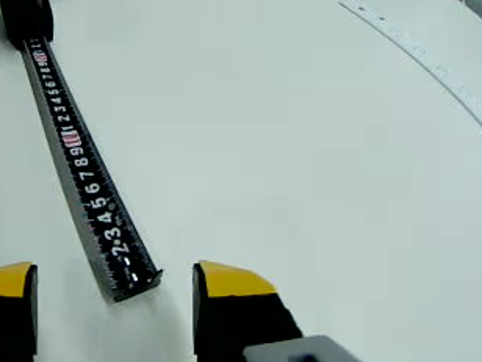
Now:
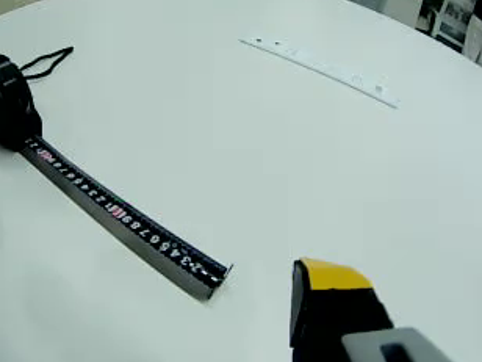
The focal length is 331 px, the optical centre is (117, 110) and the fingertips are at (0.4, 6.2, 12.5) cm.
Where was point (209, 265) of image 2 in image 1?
[137, 255]
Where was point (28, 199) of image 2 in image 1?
out of view
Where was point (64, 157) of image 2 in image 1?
[58, 65]
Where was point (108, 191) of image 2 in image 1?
[77, 113]
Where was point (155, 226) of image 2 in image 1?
[103, 173]
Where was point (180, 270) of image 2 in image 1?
[97, 246]
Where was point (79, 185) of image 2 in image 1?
[50, 96]
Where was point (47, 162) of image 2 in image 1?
[36, 65]
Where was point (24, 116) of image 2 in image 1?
[35, 9]
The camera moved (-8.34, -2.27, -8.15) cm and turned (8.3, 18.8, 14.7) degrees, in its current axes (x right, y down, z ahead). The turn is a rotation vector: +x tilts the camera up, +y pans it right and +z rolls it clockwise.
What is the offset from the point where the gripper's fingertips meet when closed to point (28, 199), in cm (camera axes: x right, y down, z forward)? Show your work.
Same point in image 1: out of view, so can't triangulate
Estimated depth ≈ 28.6 cm
Right of the camera ≈ -8.0 cm
Down from the camera ≈ 8.1 cm
Offset = (right, down, depth) − fingertips = (-8.0, 8.1, 28.6) − (0.4, 6.2, 12.5) = (-8.4, 1.9, 16.1) cm
Would the fingertips close on that exact spot? no
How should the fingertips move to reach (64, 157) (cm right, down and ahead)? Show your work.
Same point in image 1: (58, 65)
Lens distortion: small
Without the rotation = (58, 65) rotated by (-8.3, -18.8, -14.7) degrees = (-69, 144)
Disparity in x = -69 − 64 = -133 px
Pixels from centre = -69 − 117 = -186 px
Depth = (focal length × move right − pixels from centre × move ahead) / disparity = (331 × (-8.34) − (-186) × (-8.15)) / (-133) = (-2760.54 − 1515.9) / (-133) = -4276.44 / (-133) = 32.2 cm
Right of the camera = (x − centre x) × depth / focal length = (64 − 117) × 32.2 / 331 = -5.2 cm
Down from the camera = (y − centre y) × depth / focal length = (157 − 110) × 32.2 / 331 = 4.6 cm
Offset = (right, down, depth) − fingertips = (-5.2, 4.6, 32.2) − (0.4, 6.2, 12.5) = (-5.6, -1.6, 19.7) cm
Would the fingertips close on that exact spot? no
